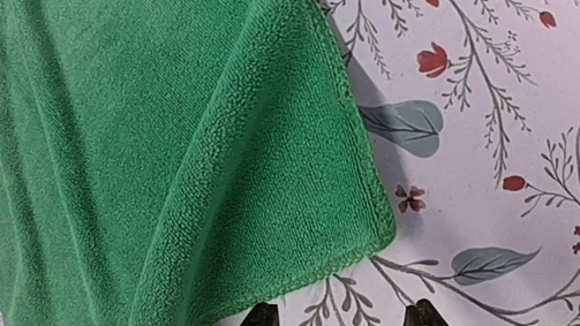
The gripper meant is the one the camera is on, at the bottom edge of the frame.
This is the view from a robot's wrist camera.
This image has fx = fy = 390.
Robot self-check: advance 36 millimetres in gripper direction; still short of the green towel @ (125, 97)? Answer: Yes
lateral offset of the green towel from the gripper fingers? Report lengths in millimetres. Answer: Left: 95 millimetres
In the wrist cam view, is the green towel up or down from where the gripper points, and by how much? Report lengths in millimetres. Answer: Up: 28 millimetres
